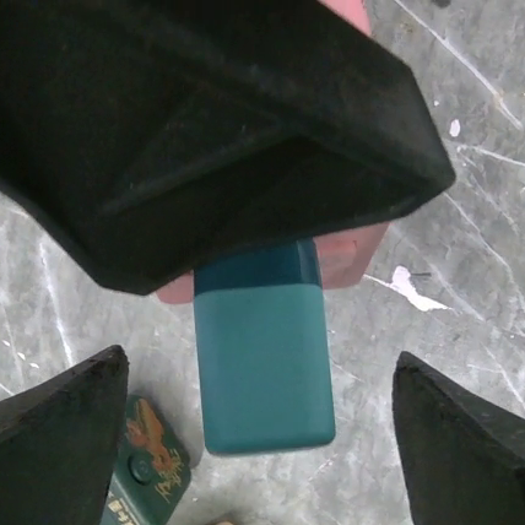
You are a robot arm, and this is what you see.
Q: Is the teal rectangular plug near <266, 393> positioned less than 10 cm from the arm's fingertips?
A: yes
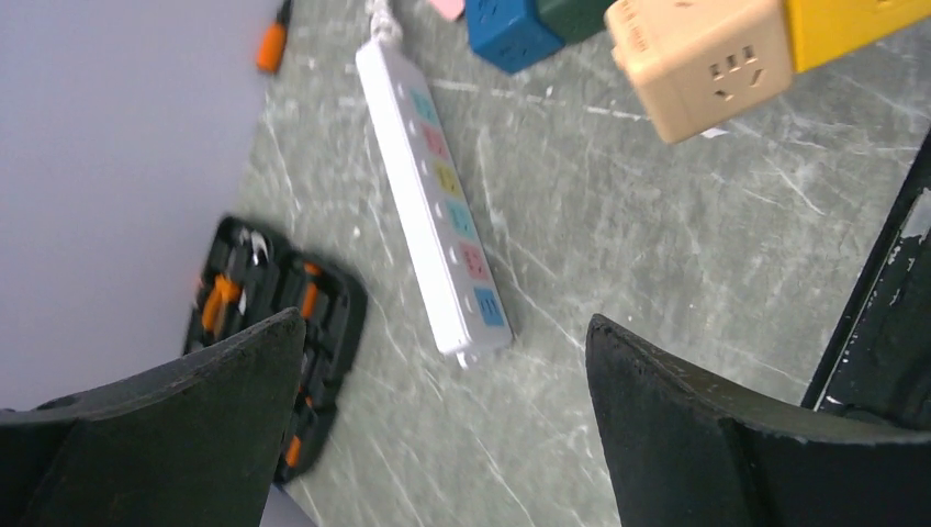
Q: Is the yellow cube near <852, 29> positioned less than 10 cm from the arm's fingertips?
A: no
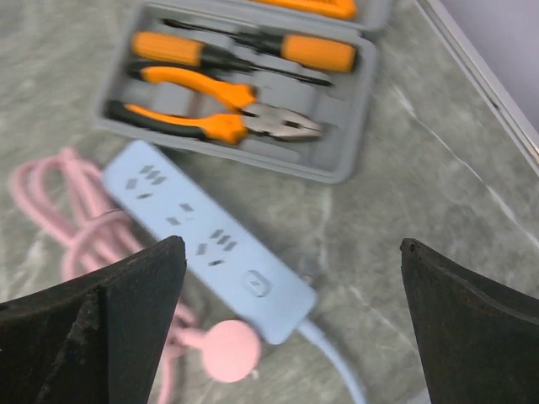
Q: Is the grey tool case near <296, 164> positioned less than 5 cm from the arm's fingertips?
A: no
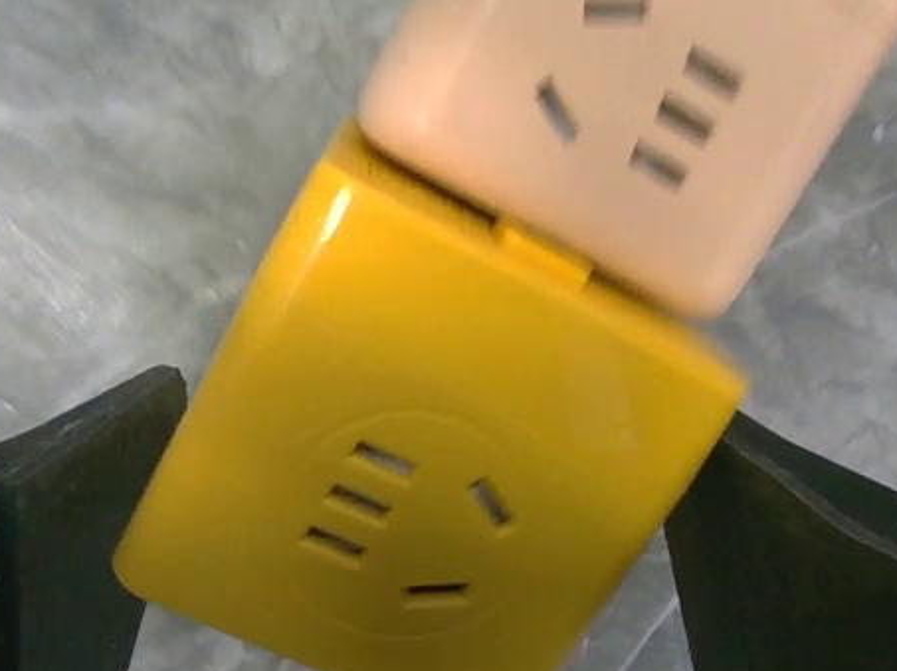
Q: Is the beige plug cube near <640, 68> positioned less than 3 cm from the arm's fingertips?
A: no
